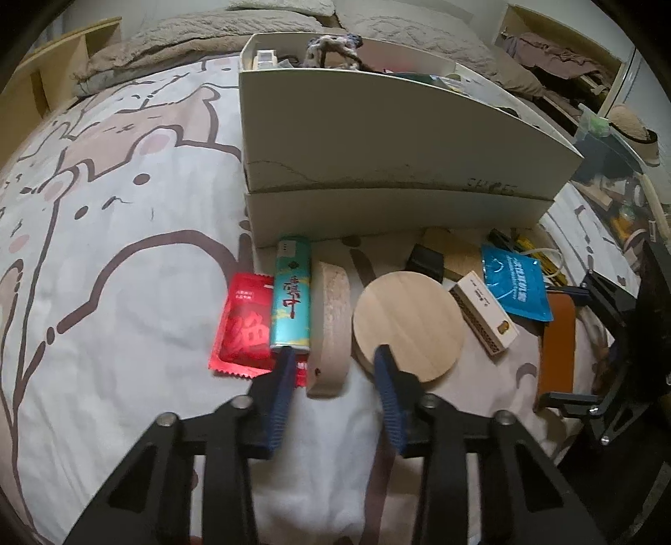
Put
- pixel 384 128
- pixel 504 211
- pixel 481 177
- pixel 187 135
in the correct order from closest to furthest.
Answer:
1. pixel 384 128
2. pixel 481 177
3. pixel 504 211
4. pixel 187 135

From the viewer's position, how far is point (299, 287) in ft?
0.481

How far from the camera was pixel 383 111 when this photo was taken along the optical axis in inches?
4.02

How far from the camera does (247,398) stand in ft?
0.261

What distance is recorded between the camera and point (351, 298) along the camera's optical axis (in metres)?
0.157

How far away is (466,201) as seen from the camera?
171 millimetres

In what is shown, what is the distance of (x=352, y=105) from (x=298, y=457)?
17.0 centimetres

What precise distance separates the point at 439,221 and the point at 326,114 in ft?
0.423

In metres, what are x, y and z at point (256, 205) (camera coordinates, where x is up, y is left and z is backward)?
(0.047, 0.044, -0.138)

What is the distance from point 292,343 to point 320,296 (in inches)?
1.12

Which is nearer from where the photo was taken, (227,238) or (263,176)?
(263,176)

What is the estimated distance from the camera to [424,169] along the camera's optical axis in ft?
0.465

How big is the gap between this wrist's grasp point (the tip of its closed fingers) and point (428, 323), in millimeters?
56

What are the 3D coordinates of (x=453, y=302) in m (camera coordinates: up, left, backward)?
(-0.009, -0.074, -0.146)

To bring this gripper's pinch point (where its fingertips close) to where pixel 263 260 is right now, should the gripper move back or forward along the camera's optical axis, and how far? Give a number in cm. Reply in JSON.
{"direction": "forward", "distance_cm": 3.6}

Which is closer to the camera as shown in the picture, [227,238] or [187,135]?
[227,238]

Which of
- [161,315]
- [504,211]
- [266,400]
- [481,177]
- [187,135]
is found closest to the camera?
[266,400]

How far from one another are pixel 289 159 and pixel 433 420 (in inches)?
5.09

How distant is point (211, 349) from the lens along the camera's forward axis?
130 millimetres

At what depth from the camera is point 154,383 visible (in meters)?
0.111

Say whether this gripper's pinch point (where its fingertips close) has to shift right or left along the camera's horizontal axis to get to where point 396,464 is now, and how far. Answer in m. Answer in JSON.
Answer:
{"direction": "right", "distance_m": 0.034}

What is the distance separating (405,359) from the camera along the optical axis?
12.5cm

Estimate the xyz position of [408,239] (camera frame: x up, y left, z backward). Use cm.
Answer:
(3.6, -5.7, -18.7)

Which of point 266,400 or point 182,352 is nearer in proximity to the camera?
point 266,400

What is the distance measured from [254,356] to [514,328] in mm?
160

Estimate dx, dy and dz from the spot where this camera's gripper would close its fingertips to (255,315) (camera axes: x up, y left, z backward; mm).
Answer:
(19, 44, -10)

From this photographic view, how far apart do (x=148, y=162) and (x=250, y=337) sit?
24.6 cm
